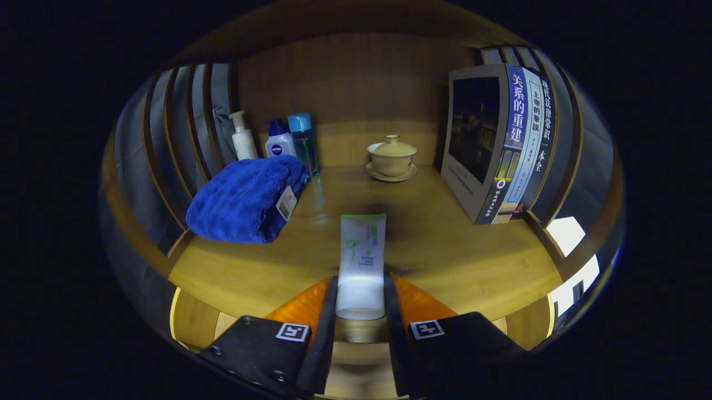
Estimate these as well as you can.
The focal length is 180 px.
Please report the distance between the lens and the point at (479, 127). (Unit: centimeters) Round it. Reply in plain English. The estimated depth of the point at (479, 127) from the camera is 18cm.
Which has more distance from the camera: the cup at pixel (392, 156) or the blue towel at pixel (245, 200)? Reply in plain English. Of the blue towel at pixel (245, 200) and the cup at pixel (392, 156), the more distant from the viewpoint is the cup.
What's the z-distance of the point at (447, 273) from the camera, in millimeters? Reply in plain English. In camera coordinates, the point at (447, 273) has a depth of 161mm.
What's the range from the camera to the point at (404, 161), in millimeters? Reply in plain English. In this image, the depth of the point at (404, 161) is roughly 279mm.
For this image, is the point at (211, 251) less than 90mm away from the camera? No.
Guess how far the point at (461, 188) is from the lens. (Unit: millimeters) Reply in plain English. The distance between the lens and the point at (461, 188) is 253mm.
